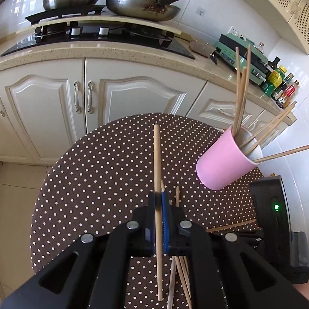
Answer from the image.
The dotted table at [98, 181] is at a depth of 21.0cm.
From the viewpoint of this photo, the pale wooden chopstick at [157, 166] is 13.3cm away.
Pixel [72, 78] has a depth from the camera of 36.4cm.
